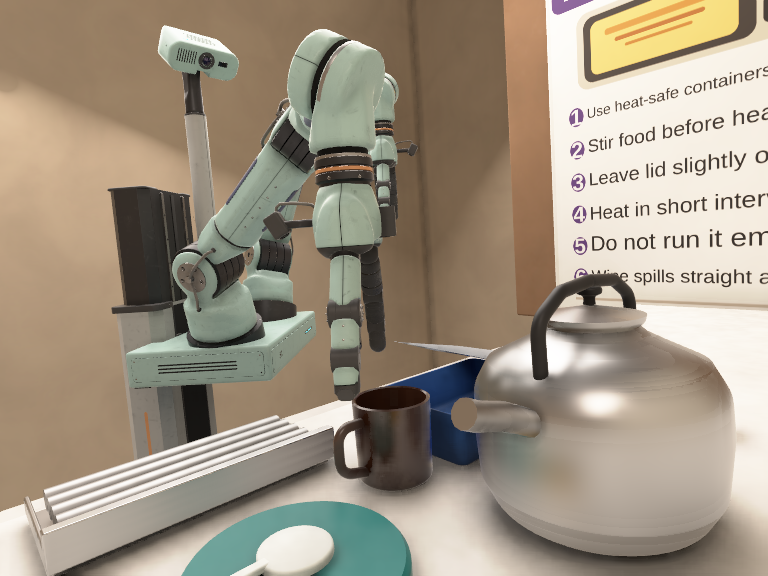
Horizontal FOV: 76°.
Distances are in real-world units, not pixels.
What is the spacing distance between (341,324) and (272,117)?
222.3cm

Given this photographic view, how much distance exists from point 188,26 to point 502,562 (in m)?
2.401

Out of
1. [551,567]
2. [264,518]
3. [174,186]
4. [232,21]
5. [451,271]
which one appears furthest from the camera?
[451,271]

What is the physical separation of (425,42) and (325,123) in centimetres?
284.7

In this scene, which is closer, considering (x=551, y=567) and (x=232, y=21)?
(x=551, y=567)

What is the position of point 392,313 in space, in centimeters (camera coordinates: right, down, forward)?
(5.1, 15.4, 298.6)

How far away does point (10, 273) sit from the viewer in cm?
175.1

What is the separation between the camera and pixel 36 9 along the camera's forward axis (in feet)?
5.847

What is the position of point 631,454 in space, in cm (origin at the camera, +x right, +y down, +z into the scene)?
(17.5, 11.8, 34.9)

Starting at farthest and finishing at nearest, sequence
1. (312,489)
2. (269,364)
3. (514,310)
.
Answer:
(514,310) → (269,364) → (312,489)

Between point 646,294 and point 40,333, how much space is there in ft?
7.079

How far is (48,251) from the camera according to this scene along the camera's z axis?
1.824 m

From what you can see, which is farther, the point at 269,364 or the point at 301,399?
the point at 301,399

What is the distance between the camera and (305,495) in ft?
1.706

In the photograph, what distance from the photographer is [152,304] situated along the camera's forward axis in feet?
3.891

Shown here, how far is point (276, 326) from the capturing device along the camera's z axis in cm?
129.6

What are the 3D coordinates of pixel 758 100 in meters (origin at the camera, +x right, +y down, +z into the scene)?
(1.052, -0.527, 1.388)

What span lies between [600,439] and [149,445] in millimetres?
1162

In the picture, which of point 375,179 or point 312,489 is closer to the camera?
point 312,489

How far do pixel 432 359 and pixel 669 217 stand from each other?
6.180 ft

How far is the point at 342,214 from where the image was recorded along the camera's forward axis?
457 mm

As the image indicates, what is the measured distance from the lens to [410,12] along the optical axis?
3024mm

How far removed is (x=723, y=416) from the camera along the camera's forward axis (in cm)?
36.6
